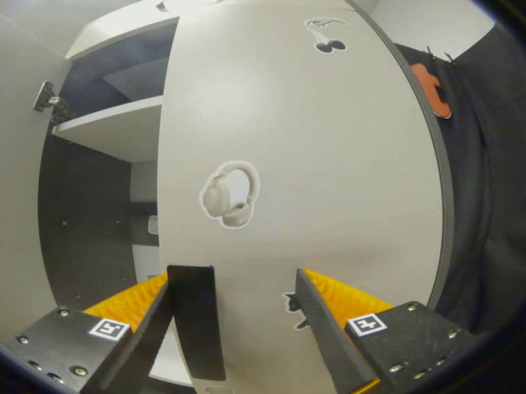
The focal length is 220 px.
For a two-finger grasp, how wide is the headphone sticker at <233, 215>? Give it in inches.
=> 1.6 inches
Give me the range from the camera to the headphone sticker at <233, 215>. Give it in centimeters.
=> 15.3 centimeters
